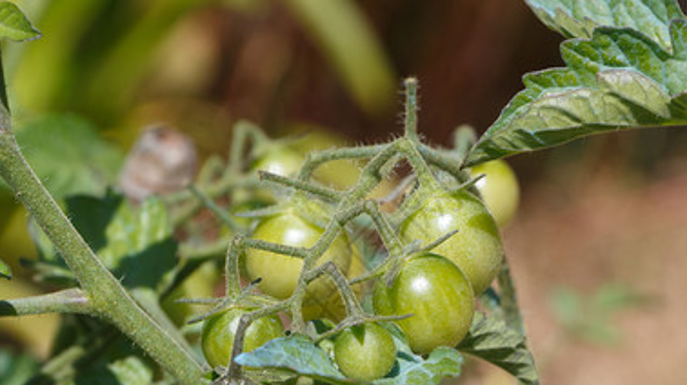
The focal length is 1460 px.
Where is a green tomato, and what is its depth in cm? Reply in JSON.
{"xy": [467, 238], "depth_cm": 31.6}
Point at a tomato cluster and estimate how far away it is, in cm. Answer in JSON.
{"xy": [402, 276], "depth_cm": 30.4}
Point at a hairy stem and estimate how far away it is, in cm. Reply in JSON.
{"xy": [33, 306], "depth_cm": 31.2}
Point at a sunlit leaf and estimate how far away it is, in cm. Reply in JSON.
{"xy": [617, 80], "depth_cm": 29.0}
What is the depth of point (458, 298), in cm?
30.0
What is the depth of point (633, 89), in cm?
29.1
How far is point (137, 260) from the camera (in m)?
0.392
